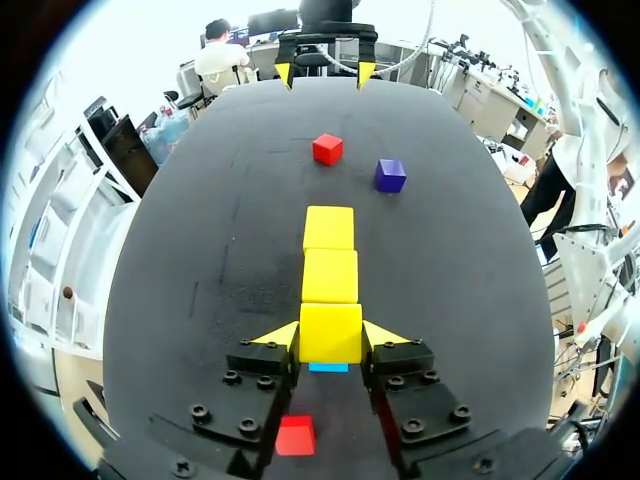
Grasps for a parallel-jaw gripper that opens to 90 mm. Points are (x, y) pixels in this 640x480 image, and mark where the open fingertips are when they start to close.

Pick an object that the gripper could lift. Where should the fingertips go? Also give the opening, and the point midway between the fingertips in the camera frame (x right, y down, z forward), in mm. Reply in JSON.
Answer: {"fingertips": [[368, 179], [406, 181]], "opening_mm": 53, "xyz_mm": [77, -84, 262]}

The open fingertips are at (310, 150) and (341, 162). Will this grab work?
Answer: Yes

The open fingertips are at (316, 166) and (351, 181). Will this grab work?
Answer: No

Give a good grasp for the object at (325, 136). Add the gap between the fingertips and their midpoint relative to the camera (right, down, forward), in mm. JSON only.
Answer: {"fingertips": [[308, 151], [346, 159]], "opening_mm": 57, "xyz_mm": [-4, -129, 283]}

